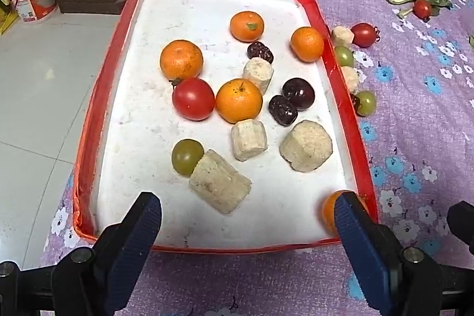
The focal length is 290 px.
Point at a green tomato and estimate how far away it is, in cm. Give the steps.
Location: (187, 156)
Opposite edges: (175, 171), (195, 140)
Size in the image = √((195 − 175)² + (171 − 140)²) = 37 px
True size ≈ 2.5 cm
Distance = focal length × true size / size in the image = 290 × 2.5 / 37 = 19.6 cm
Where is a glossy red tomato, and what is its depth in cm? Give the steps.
Location: (193, 98)
Opposite edges: (178, 84), (209, 115)
Size in the image = √((209 − 178)² + (115 − 84)²) = 44 px
True size ≈ 3.4 cm
Distance = focal length × true size / size in the image = 290 × 3.4 / 44 = 22.4 cm
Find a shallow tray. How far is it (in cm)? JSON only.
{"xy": [111, 76], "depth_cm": 22.0}
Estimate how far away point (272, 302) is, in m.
0.166
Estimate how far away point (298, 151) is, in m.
0.206
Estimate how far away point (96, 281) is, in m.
0.064
